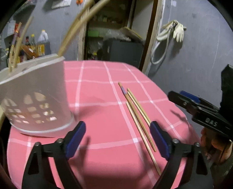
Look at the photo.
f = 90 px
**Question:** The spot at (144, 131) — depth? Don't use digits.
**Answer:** seventeen centimetres

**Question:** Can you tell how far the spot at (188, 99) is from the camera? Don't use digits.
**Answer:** eleven centimetres

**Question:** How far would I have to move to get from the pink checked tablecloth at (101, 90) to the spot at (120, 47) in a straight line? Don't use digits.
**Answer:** one hundred four centimetres

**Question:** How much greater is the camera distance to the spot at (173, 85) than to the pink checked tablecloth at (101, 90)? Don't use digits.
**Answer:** forty-eight centimetres

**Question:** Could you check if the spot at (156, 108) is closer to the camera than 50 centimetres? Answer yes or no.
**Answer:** yes

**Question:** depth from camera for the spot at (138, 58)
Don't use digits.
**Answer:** one hundred twenty-four centimetres

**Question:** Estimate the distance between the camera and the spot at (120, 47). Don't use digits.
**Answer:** one hundred six centimetres

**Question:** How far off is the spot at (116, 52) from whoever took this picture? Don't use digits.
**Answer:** one hundred eight centimetres

